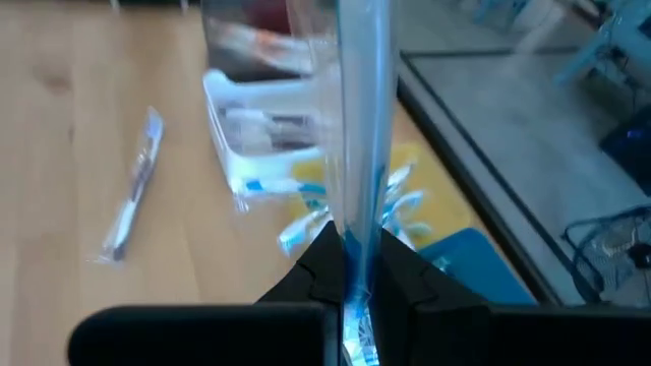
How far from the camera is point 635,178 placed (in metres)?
2.303

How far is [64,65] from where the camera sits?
0.434 metres

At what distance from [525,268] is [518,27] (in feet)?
11.920

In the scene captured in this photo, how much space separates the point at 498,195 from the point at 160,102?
183.5 centimetres

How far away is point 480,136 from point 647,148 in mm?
1218

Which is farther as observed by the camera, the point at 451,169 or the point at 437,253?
the point at 451,169

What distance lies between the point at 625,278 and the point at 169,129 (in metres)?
2.045

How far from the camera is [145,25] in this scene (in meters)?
0.521

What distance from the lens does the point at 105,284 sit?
303 mm

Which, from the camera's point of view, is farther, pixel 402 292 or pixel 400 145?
pixel 400 145

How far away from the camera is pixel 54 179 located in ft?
1.132

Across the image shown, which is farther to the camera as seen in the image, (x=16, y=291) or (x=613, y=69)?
(x=613, y=69)

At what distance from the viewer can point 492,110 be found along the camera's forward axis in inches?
89.97

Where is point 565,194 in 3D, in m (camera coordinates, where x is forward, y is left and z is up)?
(1.983, -1.458, -0.083)

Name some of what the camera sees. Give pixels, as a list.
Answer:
- clear wrapper (361, 153)

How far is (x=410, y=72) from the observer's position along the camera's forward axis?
2267 mm

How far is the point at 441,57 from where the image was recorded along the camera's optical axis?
8.207ft

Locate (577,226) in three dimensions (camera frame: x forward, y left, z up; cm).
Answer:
(184.7, -142.8, -25.6)
